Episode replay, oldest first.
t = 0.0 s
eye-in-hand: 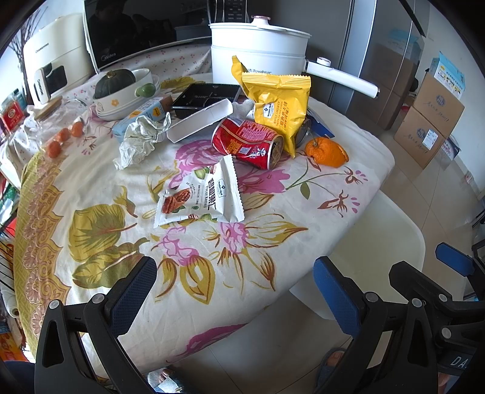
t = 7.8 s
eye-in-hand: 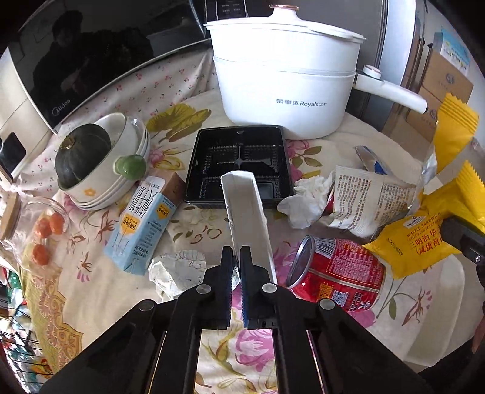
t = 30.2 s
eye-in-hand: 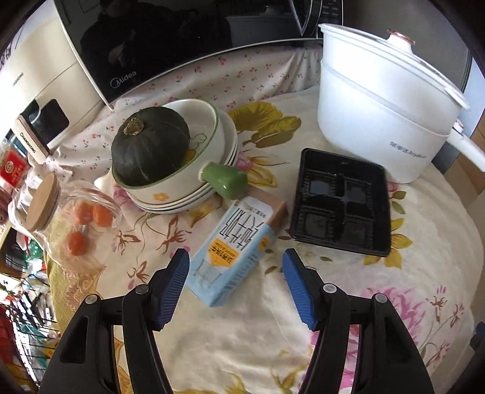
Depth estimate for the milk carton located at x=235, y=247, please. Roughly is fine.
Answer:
About 166 mm
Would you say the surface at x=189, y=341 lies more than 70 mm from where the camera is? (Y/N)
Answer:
Y
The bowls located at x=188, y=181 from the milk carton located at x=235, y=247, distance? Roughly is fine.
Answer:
About 85 mm
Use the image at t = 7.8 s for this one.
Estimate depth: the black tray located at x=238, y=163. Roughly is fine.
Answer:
About 242 mm
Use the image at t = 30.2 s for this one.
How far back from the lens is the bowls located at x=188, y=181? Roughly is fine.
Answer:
About 194 mm
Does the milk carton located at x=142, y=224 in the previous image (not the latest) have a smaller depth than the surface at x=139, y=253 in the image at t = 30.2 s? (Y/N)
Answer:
Y
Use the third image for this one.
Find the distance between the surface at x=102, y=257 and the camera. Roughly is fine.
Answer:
About 223 mm
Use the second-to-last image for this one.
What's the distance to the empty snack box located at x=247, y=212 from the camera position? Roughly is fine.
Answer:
About 129 mm
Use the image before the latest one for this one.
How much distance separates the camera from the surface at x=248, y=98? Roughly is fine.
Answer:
About 219 mm
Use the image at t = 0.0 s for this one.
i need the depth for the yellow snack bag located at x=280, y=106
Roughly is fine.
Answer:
About 210 mm
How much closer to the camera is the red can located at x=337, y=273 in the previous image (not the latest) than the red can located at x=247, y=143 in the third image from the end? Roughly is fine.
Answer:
98 mm
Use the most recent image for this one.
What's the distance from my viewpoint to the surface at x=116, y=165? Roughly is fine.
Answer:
About 197 mm
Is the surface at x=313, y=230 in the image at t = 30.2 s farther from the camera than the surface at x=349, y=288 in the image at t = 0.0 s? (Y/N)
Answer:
Y
